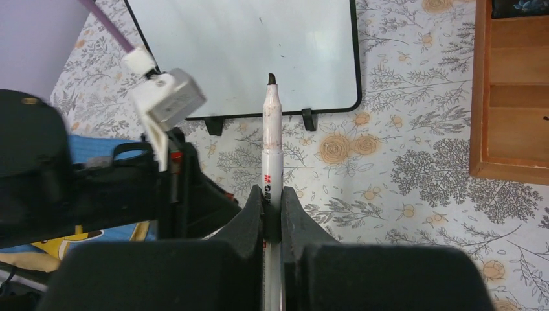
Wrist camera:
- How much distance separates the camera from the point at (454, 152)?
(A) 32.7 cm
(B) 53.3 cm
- A
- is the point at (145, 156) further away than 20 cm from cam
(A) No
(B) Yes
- B
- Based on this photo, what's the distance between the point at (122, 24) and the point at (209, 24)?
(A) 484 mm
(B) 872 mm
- A
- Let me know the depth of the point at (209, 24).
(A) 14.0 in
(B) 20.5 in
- A
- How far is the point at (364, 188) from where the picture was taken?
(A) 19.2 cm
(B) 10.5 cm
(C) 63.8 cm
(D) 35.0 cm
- D
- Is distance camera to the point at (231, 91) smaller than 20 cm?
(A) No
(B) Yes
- A
